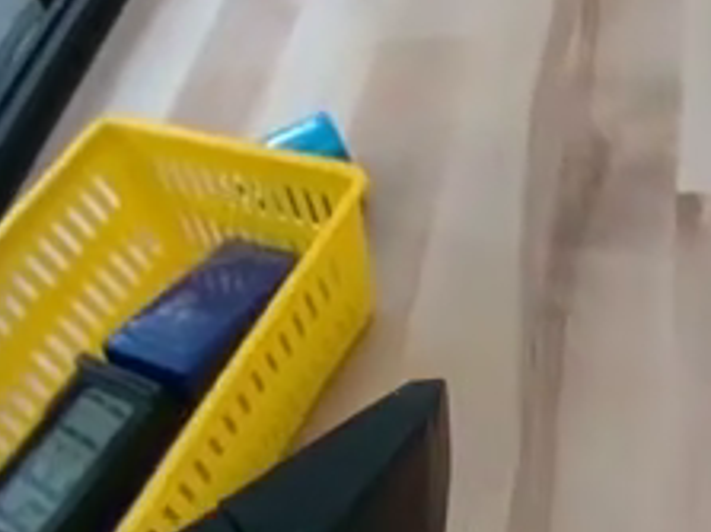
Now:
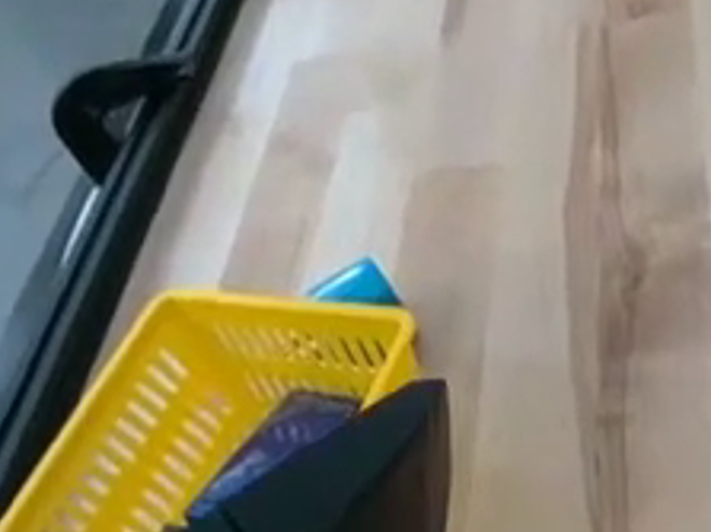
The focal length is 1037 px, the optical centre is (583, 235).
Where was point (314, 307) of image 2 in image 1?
[262, 152]
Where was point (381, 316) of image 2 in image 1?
[331, 170]
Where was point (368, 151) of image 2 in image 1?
[336, 8]
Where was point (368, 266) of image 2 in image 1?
[323, 121]
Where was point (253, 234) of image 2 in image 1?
[205, 76]
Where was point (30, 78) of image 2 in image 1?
out of view
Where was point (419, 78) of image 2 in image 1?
out of view
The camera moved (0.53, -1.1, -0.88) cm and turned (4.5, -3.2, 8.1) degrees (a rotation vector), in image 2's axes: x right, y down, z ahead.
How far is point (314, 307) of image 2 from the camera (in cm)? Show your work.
Same point in image 1: (262, 152)
Lens distortion: small
Corrected for the turn = (262, 152) rotated by (-4.5, 3.2, -8.1) degrees = (322, 275)
Shift in y = 275 - 307 = -32 px
Pixels from centre = 275 - 235 = 40 px
Depth = (focal length * move down - pixels from centre * move ahead) / shift = (1037 * (-1.1) - 40 * (-0.88)) / (-32) = (-1140.7 - (-35.2)) / (-32) = -1105.5 / (-32) = 34.5 cm
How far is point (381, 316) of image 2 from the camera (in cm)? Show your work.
Same point in image 1: (331, 170)
Lens distortion: small
Corrected for the turn = (331, 170) rotated by (-4.5, 3.2, -8.1) degrees = (391, 283)
Shift in y = 283 - 316 = -33 px
Pixels from centre = 283 - 235 = 48 px
Depth = (focal length * move down - pixels from centre * move ahead) / shift = (1037 * (-1.1) - 48 * (-0.88)) / (-33) = (-1140.7 - (-42.24)) / (-33) = -1098.46 / (-33) = 33.3 cm
